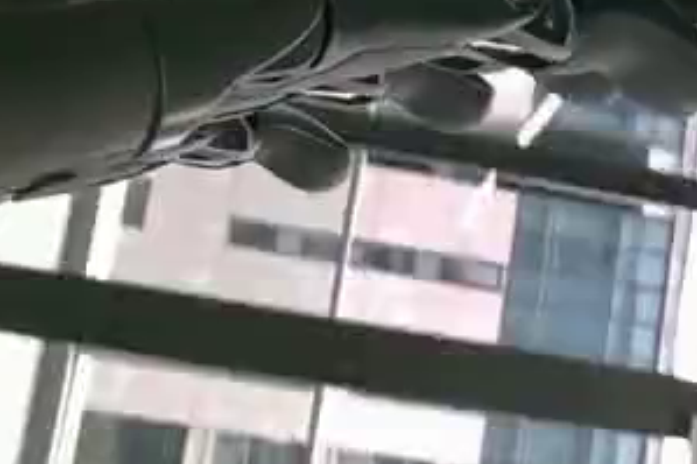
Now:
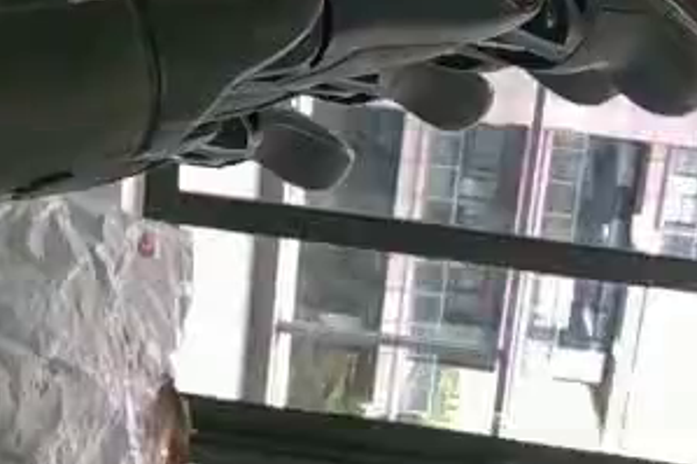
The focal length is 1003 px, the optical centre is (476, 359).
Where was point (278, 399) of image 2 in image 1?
out of view
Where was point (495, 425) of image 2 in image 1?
out of view
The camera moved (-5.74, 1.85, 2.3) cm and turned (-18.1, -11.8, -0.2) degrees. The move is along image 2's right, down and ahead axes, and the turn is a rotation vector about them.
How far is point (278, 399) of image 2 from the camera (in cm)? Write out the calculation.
Match in image 1: out of view, so can't triangulate
Depth by eye ≈ 237.0 cm
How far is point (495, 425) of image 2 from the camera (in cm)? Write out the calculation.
Match in image 1: out of view, so can't triangulate
Depth by eye ≈ 228.7 cm
